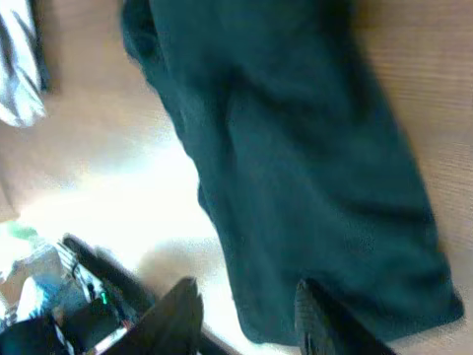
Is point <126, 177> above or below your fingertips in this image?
In the image, point <126, 177> is above the fingertips.
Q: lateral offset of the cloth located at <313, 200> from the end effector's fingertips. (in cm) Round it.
The left/right displacement of the cloth located at <313, 200> relative to the tool tip is 4 centimetres to the right.
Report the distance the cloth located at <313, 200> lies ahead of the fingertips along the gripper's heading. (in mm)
Counting only the direction the gripper points, the cloth located at <313, 200> is ahead of the jaw tips by 87 millimetres.
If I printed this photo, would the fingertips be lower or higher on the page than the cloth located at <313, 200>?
The fingertips are lower in the photo.
